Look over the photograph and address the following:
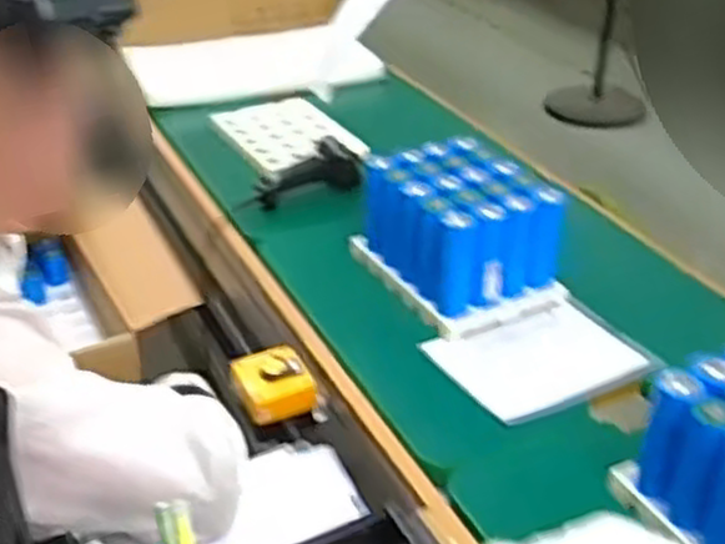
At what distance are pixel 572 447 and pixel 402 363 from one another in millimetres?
235

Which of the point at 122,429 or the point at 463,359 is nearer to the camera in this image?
the point at 122,429

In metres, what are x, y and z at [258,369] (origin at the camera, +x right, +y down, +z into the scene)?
(-0.117, 0.112, 1.039)

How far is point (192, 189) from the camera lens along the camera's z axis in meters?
1.46

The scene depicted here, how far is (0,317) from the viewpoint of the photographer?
0.78 m

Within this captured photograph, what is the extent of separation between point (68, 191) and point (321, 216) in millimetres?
578

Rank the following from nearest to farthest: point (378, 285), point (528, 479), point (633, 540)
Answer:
point (633, 540) < point (528, 479) < point (378, 285)

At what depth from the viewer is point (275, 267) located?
1246 mm

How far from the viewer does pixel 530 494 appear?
2.883 feet

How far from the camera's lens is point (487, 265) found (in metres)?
1.09

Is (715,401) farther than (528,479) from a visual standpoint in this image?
No

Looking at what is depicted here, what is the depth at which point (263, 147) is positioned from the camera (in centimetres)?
154.8

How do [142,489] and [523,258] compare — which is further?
[523,258]

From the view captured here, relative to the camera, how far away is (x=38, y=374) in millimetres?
782

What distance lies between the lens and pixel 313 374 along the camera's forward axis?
3.608ft

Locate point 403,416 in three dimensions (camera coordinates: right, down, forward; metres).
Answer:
(0.045, 0.156, 0.983)

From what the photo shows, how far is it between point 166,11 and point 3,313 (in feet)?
4.42

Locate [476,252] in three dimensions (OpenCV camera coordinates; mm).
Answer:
(134, -22, 1066)

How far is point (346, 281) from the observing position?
1230 millimetres

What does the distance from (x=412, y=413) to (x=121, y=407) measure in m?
0.32

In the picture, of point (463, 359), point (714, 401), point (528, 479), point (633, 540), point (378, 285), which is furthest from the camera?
point (378, 285)

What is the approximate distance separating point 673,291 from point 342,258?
468mm

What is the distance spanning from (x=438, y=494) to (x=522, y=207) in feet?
1.21
